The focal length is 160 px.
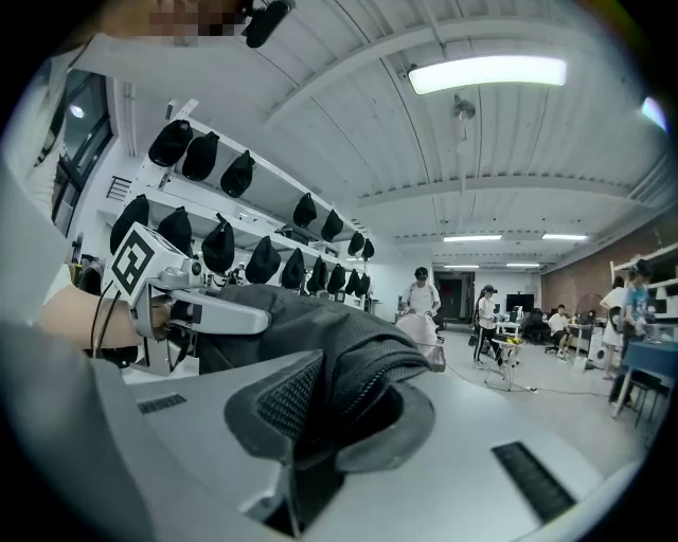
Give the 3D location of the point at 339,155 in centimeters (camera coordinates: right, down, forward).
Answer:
(2.3, -153.3, 181.8)

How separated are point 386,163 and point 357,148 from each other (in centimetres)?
45.4

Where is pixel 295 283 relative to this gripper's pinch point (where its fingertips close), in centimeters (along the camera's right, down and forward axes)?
(-26.3, 1.9, 88.0)

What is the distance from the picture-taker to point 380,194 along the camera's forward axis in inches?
99.35

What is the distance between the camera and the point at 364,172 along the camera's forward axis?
6.865ft

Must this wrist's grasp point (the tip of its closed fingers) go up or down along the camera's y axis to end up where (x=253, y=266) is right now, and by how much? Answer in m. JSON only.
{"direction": "up", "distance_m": 0.082}

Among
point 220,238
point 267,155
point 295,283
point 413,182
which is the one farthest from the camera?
point 413,182

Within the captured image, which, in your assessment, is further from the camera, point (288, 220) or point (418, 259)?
point (418, 259)

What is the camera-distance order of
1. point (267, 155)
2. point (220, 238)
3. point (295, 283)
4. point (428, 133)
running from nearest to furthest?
1. point (220, 238)
2. point (295, 283)
3. point (428, 133)
4. point (267, 155)

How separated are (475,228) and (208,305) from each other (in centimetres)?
440.2

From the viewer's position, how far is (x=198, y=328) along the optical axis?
0.382ft

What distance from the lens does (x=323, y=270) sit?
1178 mm

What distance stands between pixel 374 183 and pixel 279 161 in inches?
58.26

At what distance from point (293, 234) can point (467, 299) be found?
5.979 meters

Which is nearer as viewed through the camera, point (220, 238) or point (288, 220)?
point (220, 238)

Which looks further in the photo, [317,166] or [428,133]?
[317,166]

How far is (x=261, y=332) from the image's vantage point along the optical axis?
14.4 cm

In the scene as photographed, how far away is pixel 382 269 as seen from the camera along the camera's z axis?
15.952 ft

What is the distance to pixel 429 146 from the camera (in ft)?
4.740

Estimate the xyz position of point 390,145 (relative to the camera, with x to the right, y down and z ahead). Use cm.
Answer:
(63.1, -152.0, 157.1)

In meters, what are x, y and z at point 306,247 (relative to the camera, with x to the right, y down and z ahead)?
(-0.220, -0.175, 1.106)

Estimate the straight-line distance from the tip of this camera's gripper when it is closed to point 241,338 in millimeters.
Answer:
100

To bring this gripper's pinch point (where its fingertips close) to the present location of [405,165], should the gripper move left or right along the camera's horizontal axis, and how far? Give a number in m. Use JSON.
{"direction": "right", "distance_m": 0.926}

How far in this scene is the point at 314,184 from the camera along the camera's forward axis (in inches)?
95.52

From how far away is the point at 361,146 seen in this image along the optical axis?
1658 mm

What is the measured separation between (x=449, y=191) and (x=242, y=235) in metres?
2.569

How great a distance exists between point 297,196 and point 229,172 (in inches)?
22.67
